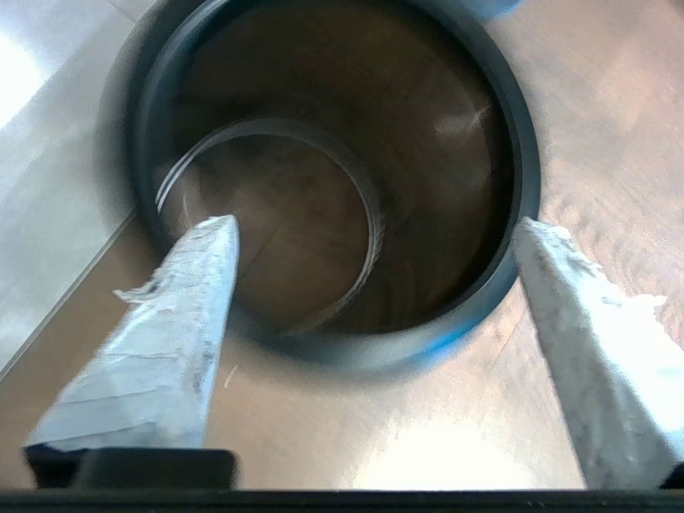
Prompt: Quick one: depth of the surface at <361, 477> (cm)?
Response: Maybe 52.2 centimetres.

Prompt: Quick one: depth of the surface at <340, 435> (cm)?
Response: Maybe 51.7 centimetres.

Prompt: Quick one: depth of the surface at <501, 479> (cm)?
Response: Maybe 56.8 centimetres.

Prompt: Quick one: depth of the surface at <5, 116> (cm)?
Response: Maybe 47.1 centimetres.

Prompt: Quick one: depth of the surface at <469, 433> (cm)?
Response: Maybe 56.0 centimetres.

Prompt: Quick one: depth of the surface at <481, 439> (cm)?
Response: Maybe 56.4 centimetres.

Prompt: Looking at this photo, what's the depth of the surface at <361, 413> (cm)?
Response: That's 52.5 centimetres.

